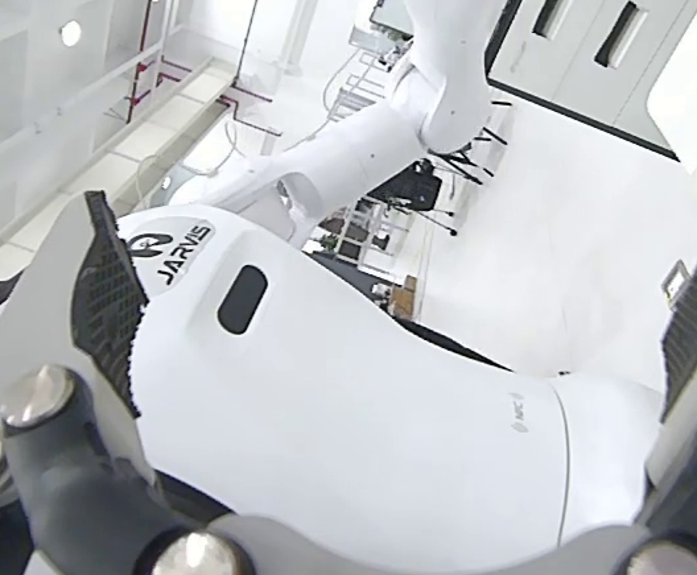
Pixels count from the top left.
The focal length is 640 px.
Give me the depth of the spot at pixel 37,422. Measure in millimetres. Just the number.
87
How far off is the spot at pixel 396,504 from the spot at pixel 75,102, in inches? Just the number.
250.8
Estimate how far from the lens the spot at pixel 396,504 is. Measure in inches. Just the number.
16.6
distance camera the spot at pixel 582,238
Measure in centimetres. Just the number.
298.0
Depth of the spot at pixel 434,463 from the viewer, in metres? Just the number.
0.447
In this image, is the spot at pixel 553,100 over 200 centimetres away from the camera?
No.
